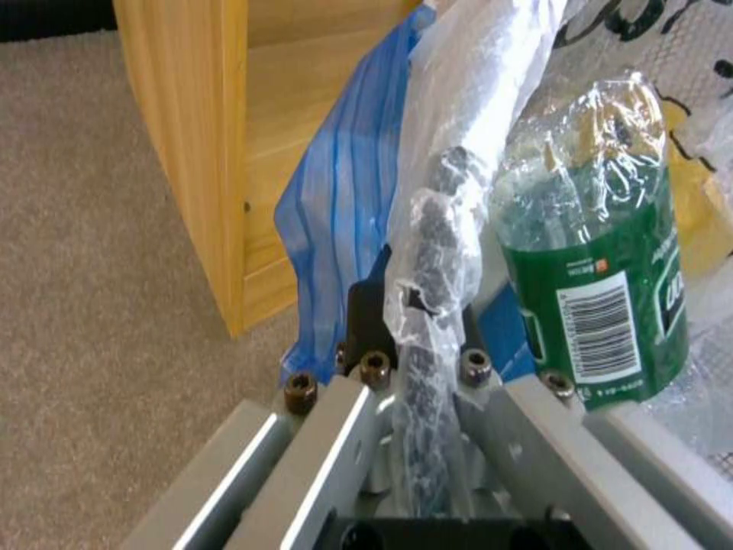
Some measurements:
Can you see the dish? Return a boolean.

False

Can you tell how far the spot at (279,61) is from the camera? Measure in centimetres.

Approx. 56.5 centimeters

Where in the image can you see a green bottle? If something is missing from the image, reply absent.

(610,312)

